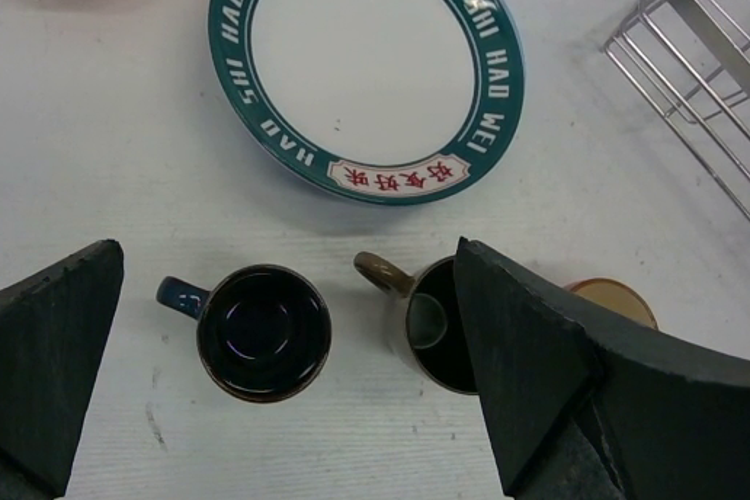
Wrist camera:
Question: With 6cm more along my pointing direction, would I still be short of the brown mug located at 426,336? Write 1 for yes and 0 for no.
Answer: 1

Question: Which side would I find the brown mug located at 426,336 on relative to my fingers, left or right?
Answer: right

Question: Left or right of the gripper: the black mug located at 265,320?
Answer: left

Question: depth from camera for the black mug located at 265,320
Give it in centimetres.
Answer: 32.8

